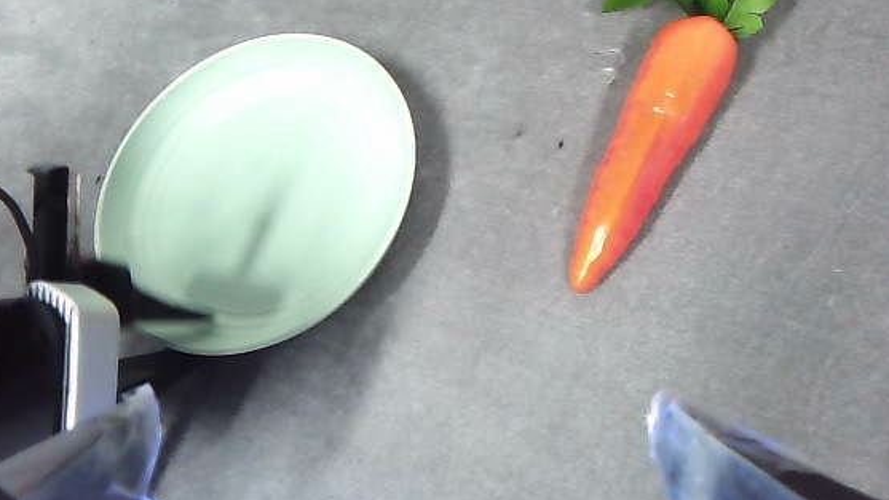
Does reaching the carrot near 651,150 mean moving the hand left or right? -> Right, that's it.
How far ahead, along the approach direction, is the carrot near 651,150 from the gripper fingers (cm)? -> 21.2 cm.
